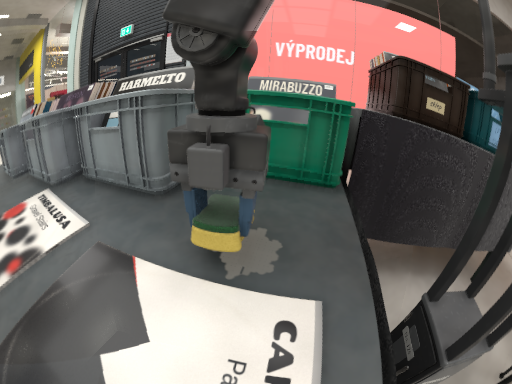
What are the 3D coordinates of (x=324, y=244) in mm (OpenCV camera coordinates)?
(104, 80, 292)

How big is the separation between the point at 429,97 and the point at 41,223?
1099mm

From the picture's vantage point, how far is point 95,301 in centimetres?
15.2

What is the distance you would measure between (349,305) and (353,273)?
2.17 inches

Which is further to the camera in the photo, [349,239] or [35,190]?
[35,190]

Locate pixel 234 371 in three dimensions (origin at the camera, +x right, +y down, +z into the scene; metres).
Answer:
(-0.017, 0.146, 0.121)

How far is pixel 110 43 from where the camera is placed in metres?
2.897

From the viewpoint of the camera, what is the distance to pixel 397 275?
2.852 ft

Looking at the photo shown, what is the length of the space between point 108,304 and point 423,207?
89.6 centimetres

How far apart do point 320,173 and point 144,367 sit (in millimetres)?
476

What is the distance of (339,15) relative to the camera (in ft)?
7.479

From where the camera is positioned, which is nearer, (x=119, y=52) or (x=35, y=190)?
(x=35, y=190)

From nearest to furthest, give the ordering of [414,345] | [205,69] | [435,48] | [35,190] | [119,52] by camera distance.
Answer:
1. [205,69]
2. [414,345]
3. [35,190]
4. [435,48]
5. [119,52]

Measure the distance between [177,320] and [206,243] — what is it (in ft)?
0.294

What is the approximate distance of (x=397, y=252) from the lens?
1040mm

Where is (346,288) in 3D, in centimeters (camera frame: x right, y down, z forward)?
(11.1, 11.8, 21.5)

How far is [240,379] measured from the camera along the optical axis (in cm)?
11.4

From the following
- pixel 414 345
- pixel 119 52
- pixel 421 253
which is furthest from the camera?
pixel 119 52

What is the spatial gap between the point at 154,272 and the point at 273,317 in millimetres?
145

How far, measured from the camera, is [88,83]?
11.120ft

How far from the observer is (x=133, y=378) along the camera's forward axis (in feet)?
0.313

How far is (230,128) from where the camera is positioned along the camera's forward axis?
0.533ft

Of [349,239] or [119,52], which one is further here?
[119,52]
